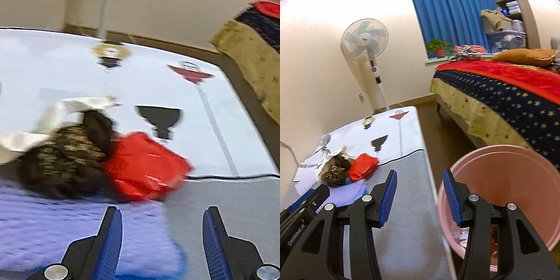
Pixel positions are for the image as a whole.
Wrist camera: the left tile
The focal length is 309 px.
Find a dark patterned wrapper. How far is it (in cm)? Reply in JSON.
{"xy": [63, 162], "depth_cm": 21.5}
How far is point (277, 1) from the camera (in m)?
1.46
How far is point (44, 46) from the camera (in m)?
0.46
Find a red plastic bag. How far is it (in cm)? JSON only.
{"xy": [145, 174], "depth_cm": 23.8}
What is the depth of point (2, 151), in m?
0.20
